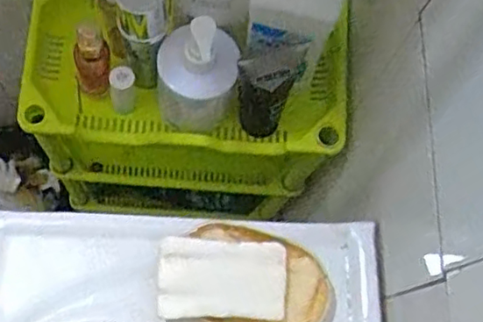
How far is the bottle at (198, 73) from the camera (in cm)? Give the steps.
Edges: (198, 16), (198, 131)
Actual size: about 11.1 cm
Size in the image = 131 - 16 = 115 px
Focal length: about 630 px
Depth = focal length * actual size / size in the image = 630 * 11.1 / 115 = 60.8 cm
